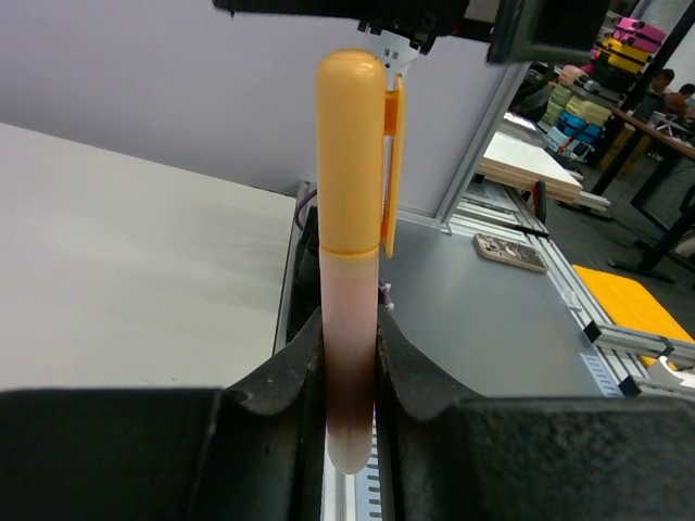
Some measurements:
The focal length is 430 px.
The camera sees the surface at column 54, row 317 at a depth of 16.8in.
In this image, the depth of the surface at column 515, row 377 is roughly 22.5in.
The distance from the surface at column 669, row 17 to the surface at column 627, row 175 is 59.5in.
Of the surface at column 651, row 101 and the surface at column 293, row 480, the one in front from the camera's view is the surface at column 293, row 480.
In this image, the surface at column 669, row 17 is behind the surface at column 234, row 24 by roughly 132.9in.
